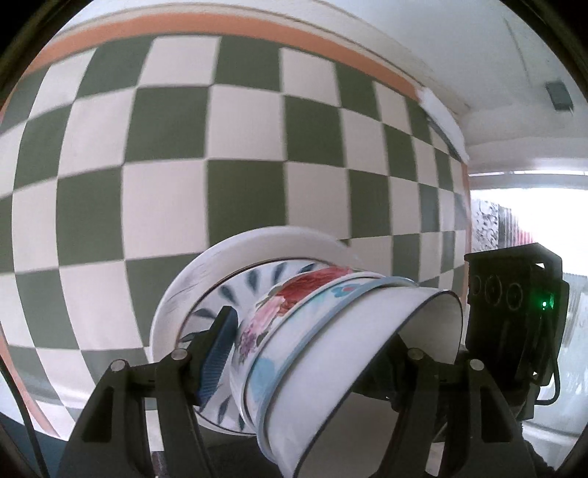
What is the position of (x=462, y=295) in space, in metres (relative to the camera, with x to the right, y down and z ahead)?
(0.418, 0.116, 0.435)

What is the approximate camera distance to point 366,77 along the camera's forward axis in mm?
244

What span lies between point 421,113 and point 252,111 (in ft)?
1.066

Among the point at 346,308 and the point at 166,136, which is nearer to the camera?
the point at 346,308

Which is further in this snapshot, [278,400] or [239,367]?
[239,367]

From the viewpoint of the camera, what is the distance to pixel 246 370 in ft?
0.268

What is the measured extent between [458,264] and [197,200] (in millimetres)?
513

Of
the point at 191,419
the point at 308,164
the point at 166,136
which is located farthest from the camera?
the point at 308,164

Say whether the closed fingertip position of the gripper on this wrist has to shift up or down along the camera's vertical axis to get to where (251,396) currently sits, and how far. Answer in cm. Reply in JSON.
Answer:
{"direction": "down", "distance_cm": 2.6}

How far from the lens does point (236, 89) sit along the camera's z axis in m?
0.174

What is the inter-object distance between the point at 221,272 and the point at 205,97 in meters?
0.164

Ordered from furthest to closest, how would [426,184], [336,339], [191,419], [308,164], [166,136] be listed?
[426,184] > [308,164] > [166,136] > [336,339] > [191,419]

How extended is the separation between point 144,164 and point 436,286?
0.469 m

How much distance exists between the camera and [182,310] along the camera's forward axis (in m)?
0.129

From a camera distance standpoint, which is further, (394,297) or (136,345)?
(136,345)

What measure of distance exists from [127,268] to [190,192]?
0.086m

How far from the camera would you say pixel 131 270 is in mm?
153

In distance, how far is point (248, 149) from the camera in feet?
0.619

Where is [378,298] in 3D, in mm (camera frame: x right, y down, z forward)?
(31, 19, 78)

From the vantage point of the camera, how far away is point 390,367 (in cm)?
7.7

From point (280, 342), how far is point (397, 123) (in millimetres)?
342

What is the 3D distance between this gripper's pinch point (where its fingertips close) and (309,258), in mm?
48

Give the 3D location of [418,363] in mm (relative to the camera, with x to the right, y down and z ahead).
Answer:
(49, 45, 70)

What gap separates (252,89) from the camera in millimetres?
181

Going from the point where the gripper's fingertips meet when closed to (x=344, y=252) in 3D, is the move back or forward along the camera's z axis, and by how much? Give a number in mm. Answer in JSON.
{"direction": "forward", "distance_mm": 52}

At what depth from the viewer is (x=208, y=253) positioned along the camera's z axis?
0.446ft

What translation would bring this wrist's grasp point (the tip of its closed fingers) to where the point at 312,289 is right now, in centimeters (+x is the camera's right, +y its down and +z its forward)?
(0.8, -1.7, -3.6)
